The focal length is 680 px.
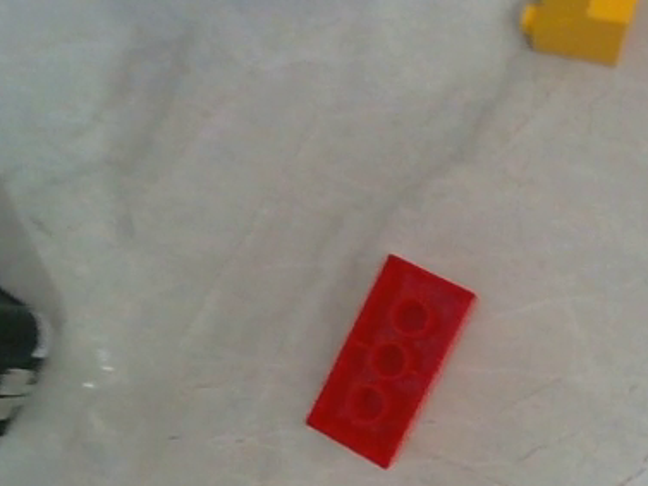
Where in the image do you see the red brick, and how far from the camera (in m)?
(391,359), 0.216 m

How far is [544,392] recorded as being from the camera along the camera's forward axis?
224 mm

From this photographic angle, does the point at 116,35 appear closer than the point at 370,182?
No

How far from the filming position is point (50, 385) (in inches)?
10.90

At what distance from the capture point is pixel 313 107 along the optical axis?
0.264 m

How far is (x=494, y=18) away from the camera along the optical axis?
250 mm

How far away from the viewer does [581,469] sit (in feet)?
0.710

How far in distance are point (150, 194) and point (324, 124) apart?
77 millimetres

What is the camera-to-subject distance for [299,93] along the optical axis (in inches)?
10.50

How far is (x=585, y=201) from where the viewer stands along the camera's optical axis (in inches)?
9.09

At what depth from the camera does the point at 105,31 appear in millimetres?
297

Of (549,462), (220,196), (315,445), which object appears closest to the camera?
(549,462)

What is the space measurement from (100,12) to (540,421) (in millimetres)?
244

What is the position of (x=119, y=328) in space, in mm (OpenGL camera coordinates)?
(-83, -35, -272)

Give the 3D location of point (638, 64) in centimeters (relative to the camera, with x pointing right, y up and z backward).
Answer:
(10.6, 6.0, -23.3)

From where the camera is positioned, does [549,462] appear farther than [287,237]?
No

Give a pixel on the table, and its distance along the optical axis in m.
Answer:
[213,151], 0.273 m

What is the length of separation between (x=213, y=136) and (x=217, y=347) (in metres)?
0.084

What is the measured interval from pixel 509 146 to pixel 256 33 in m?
0.110
